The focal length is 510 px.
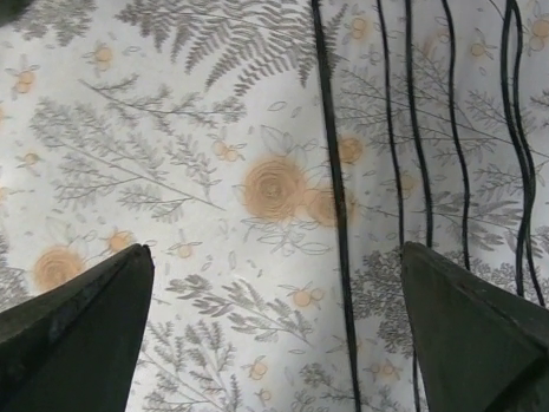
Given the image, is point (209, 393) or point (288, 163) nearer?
point (288, 163)

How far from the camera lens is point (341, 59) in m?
0.34

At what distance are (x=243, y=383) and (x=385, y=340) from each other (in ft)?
0.35

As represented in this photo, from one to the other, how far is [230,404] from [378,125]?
0.22m

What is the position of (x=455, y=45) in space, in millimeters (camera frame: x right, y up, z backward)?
(118, 105, -328)

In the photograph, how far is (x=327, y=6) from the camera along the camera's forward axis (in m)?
0.34

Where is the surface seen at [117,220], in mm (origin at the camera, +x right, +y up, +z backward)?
(-113, -10, -369)

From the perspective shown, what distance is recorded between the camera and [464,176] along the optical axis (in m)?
0.32

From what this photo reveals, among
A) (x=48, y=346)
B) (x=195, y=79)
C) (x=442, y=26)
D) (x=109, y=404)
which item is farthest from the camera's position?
(x=195, y=79)

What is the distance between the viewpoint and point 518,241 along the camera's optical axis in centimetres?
33.7

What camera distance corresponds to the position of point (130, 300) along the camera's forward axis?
0.13 meters

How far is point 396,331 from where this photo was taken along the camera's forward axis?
0.35m

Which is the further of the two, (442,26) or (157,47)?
(157,47)

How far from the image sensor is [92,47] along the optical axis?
0.36 meters

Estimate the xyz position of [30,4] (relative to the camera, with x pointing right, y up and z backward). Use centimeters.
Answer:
(-17.5, 14.4, -35.9)

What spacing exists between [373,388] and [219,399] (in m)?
0.11

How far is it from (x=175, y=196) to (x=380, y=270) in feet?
0.50

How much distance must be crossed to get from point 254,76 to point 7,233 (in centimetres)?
21.7

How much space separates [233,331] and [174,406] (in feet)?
0.24

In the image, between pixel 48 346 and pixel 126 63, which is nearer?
pixel 48 346

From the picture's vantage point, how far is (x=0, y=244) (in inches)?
15.04

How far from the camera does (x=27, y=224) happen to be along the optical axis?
14.87 inches

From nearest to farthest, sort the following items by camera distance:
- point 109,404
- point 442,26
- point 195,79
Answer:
point 109,404, point 442,26, point 195,79
